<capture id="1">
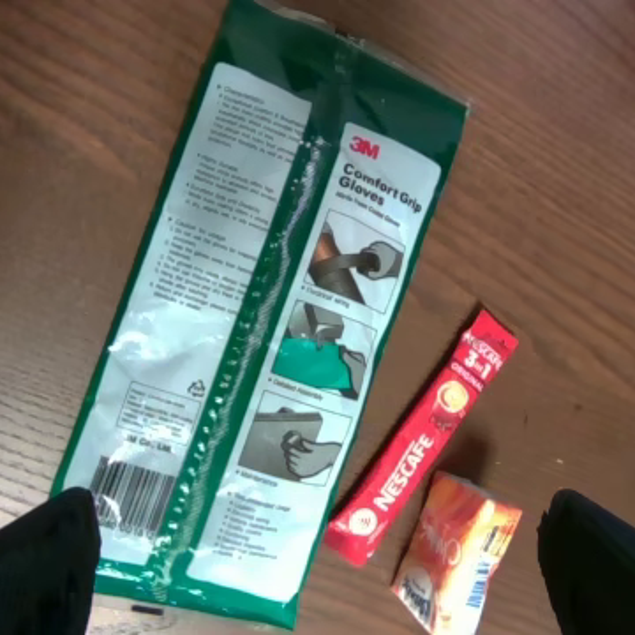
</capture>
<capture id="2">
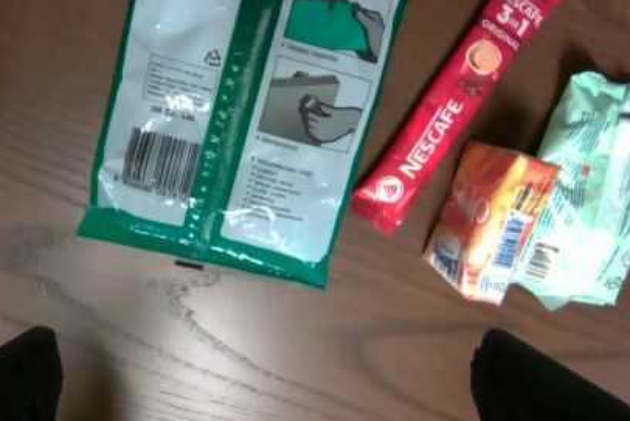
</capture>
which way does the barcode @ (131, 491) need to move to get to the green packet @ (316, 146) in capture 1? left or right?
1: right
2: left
1
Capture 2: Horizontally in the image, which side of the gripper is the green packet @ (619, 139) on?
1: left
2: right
2
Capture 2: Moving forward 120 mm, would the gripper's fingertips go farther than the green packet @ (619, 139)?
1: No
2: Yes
1
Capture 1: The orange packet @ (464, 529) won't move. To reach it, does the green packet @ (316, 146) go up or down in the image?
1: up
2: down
2
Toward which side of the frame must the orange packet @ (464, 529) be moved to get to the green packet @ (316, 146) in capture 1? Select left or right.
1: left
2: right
1
